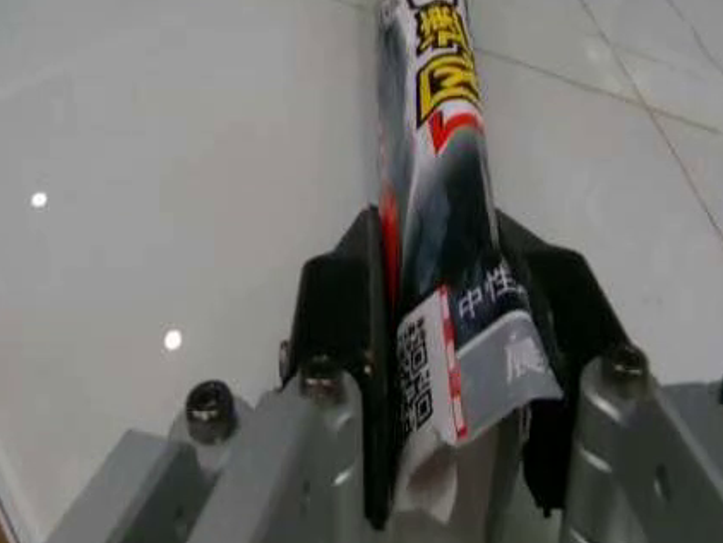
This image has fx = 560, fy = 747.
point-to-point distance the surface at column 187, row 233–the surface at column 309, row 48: 8 cm
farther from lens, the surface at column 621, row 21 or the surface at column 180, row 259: The surface at column 621, row 21
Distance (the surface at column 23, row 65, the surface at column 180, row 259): 10 cm
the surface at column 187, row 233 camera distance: 13 cm
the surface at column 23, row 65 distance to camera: 18 cm
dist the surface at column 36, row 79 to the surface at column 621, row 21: 21 cm
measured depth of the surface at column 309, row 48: 19 cm
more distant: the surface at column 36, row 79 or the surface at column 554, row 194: The surface at column 36, row 79
